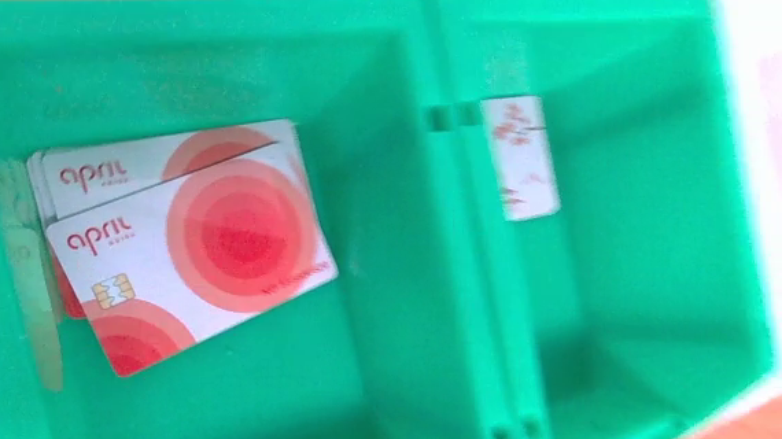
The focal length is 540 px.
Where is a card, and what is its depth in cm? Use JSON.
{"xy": [180, 259], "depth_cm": 18.4}
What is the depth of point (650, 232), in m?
0.221
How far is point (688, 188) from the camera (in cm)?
20.4
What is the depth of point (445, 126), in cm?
14.4
